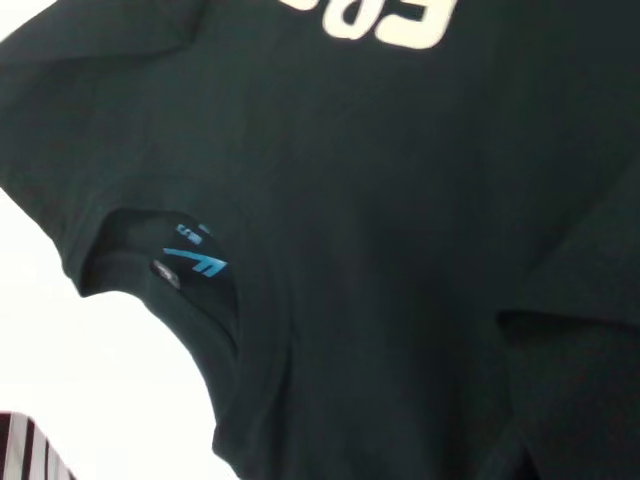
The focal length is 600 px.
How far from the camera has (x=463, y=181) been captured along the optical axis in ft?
0.824

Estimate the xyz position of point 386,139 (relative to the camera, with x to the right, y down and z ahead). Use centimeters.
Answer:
(2.7, -4.6, 27.5)

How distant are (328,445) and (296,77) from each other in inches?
7.13

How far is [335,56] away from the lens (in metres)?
0.301

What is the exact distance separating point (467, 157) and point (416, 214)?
1.24 inches

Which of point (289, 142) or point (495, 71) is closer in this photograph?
point (495, 71)

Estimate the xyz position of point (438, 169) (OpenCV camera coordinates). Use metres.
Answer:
(0.048, -0.031, 0.258)

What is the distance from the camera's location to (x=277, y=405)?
279 millimetres

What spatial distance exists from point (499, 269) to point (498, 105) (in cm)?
6.7

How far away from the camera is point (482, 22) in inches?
10.18

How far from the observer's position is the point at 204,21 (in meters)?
0.365

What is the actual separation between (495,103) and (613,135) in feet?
0.159

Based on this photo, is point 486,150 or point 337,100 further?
point 337,100

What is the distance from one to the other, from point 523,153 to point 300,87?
124 millimetres

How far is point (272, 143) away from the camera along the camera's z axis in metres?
0.315

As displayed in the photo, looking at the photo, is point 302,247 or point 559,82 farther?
point 302,247

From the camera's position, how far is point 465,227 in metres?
0.248

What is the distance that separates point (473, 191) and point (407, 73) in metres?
0.066

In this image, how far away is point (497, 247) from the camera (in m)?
0.240

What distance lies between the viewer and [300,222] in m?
0.294

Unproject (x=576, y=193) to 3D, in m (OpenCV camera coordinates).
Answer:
(0.092, -0.018, 0.225)
